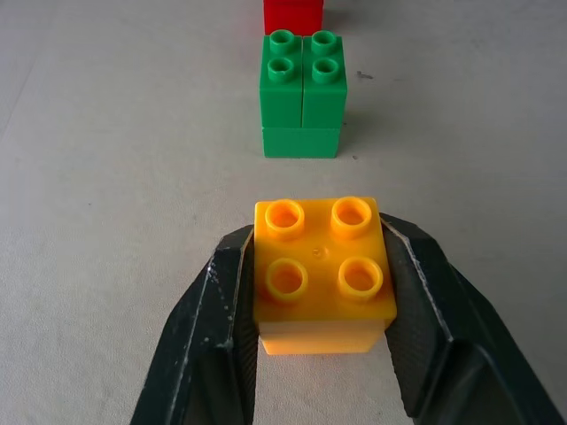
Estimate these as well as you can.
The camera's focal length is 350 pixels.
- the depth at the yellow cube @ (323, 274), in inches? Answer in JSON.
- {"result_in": 3.2}
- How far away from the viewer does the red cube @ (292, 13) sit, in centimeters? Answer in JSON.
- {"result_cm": 17.7}
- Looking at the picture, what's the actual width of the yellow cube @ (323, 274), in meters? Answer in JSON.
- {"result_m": 0.031}
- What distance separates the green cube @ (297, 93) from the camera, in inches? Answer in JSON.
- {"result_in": 4.9}
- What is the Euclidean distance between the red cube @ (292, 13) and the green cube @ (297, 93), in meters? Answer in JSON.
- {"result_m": 0.079}
